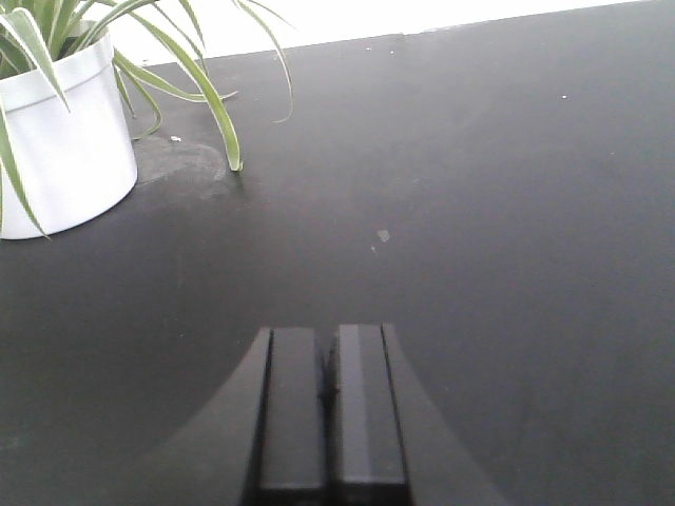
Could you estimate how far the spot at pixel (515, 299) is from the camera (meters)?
0.303 meters
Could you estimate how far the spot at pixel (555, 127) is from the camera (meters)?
0.461 meters
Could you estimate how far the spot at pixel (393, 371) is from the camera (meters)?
0.100 meters
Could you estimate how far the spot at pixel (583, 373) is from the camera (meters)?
0.257 meters
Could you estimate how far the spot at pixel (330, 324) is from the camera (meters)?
0.308 meters
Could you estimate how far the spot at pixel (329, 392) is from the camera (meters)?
0.100 meters
